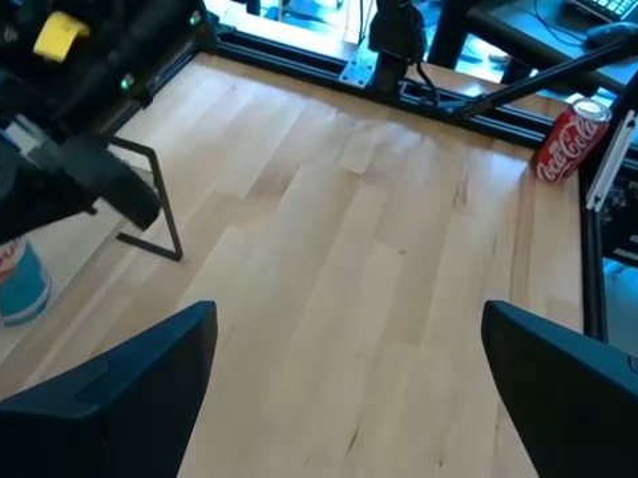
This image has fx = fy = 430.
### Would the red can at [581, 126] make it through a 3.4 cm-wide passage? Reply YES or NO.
NO

